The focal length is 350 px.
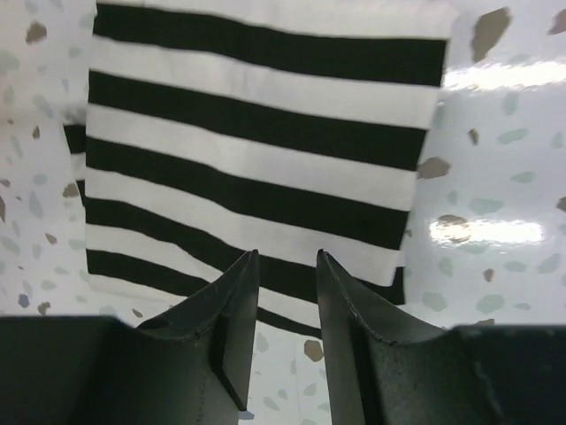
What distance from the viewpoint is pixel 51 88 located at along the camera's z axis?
0.779 ft

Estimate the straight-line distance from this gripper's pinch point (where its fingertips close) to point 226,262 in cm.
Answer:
7.5

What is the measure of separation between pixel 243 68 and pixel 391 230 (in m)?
0.11

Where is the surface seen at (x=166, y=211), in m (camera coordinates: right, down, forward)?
(-0.077, -0.004, 0.217)

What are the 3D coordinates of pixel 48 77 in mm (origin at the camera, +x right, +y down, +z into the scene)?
(-166, -96, 235)

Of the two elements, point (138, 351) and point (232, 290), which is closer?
point (138, 351)

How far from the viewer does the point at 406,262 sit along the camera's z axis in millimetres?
215

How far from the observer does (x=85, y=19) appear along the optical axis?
21.6 cm

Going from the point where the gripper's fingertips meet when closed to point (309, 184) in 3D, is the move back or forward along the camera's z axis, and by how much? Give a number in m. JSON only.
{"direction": "forward", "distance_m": 0.033}

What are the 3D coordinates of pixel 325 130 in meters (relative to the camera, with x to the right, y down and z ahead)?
(0.018, -0.044, 0.177)

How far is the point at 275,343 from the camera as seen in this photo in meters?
0.26

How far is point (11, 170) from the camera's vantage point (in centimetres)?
26.9

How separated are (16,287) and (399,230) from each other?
334mm

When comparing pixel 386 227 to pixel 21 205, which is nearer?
pixel 386 227

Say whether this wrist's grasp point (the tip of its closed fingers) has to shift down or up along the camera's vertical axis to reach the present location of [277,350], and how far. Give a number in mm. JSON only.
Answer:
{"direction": "down", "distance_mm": 81}

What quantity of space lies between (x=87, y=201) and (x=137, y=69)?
95 millimetres

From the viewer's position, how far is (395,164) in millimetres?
167

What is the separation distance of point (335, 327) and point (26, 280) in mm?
324

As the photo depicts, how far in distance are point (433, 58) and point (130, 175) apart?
18.0 centimetres

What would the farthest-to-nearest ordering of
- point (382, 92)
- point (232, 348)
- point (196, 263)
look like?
point (196, 263), point (382, 92), point (232, 348)

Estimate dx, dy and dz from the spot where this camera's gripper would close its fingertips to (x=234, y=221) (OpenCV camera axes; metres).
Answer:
(-0.030, -0.016, 0.051)

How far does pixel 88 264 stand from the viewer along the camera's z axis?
257mm

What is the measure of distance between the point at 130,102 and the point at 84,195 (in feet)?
0.26

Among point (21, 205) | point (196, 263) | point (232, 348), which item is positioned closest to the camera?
point (232, 348)

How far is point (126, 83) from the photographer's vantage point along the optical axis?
0.20 m

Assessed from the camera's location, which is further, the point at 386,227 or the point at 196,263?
the point at 196,263

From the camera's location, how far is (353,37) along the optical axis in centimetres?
16.9
